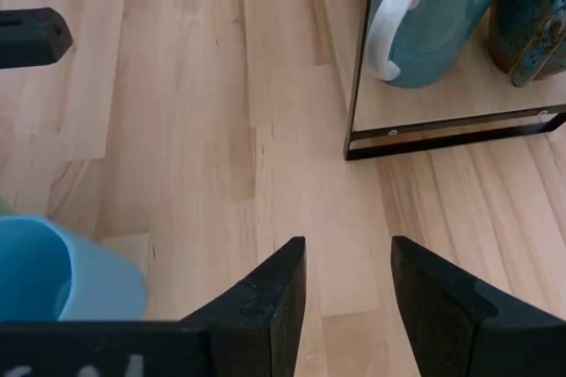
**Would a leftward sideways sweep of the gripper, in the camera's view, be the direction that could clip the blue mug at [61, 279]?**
yes

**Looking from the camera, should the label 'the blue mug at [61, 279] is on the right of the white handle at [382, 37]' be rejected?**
yes

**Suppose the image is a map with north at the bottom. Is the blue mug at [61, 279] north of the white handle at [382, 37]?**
yes

